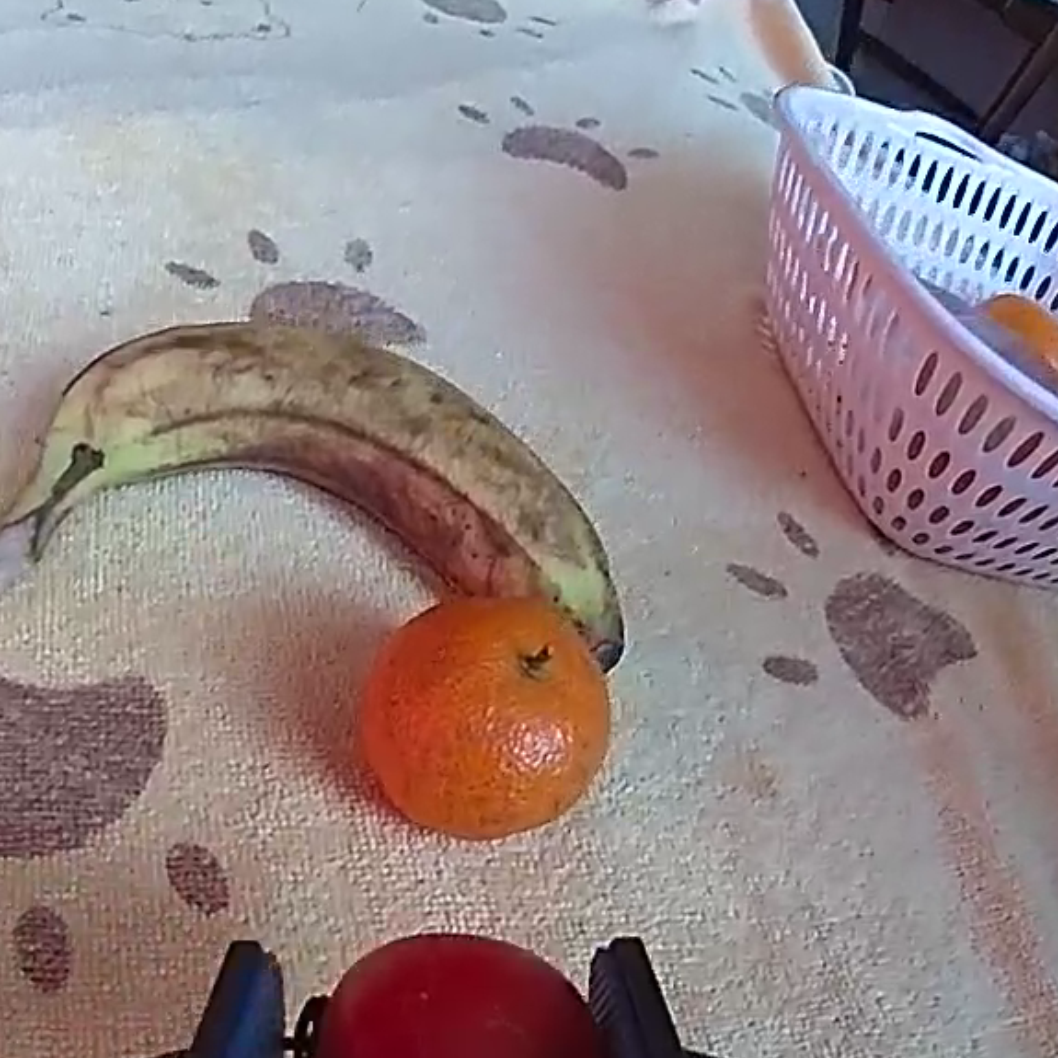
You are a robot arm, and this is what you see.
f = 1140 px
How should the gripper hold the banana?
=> Gently, around the middle
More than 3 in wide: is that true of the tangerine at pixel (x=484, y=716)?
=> No.
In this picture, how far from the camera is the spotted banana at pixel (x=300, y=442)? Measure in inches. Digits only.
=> 8.7
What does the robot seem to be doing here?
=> Picking up fruit, likely for the basket
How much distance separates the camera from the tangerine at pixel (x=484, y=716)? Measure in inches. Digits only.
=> 6.7
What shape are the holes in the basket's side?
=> The holes are elongated ovals.
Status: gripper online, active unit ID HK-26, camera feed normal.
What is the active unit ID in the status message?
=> The active unit ID is HK-26.
